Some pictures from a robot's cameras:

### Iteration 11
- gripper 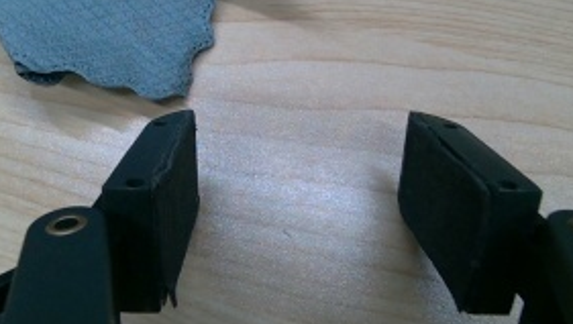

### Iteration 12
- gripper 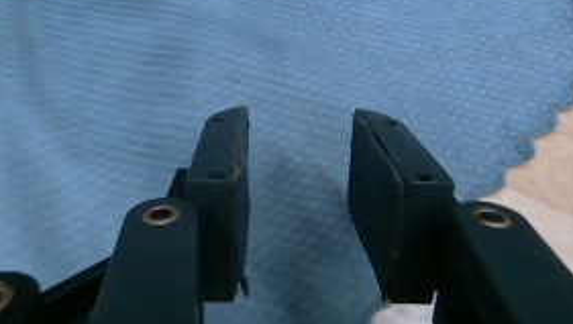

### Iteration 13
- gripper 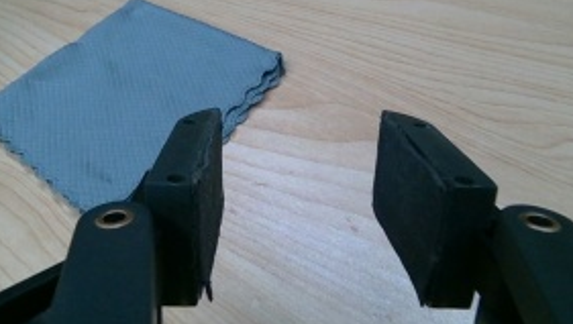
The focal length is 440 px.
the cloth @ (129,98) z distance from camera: 8.7 inches
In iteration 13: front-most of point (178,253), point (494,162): Point (178,253)
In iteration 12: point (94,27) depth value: 5.1 inches
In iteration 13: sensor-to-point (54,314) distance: 2.1 inches
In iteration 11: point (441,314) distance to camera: 3.9 inches
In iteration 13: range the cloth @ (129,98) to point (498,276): 7.6 inches
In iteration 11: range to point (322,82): 4.9 inches
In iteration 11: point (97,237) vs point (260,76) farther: Point (260,76)
